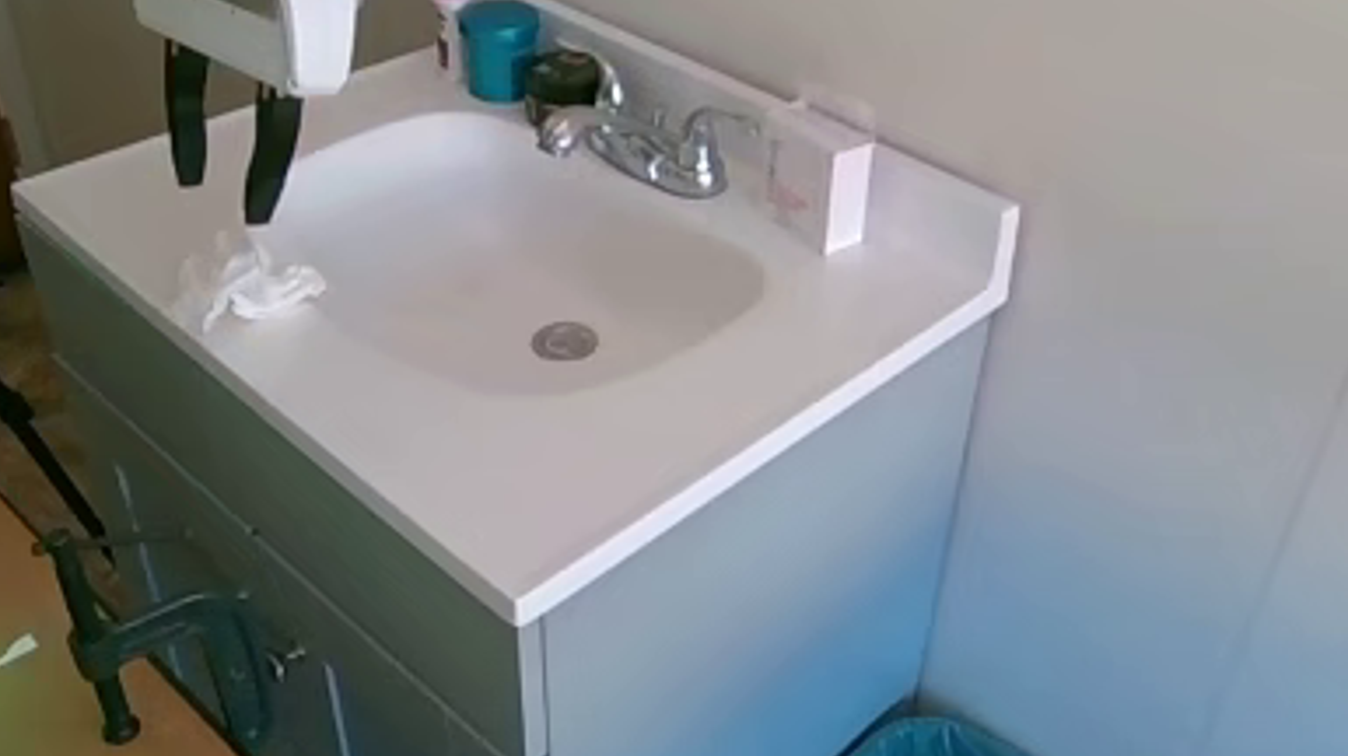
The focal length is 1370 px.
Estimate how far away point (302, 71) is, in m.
0.813
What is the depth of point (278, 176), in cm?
88.2
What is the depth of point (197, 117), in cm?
92.6
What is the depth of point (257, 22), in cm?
83.2
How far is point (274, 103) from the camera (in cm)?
84.9
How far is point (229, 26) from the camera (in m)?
0.852
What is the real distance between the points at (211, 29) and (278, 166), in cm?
9.4
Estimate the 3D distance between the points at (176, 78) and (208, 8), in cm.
7.2
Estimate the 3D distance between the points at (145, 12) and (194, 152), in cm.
9.6
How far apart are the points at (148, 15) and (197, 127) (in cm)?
7.9
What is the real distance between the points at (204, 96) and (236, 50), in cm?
8.8
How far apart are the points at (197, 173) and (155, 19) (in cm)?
10.5
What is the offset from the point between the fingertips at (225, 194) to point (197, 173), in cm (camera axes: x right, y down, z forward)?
-2.8, -1.7, 2.4
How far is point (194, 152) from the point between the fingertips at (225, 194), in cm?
4.4
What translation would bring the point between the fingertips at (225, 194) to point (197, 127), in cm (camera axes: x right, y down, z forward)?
-2.3, -4.7, 1.2
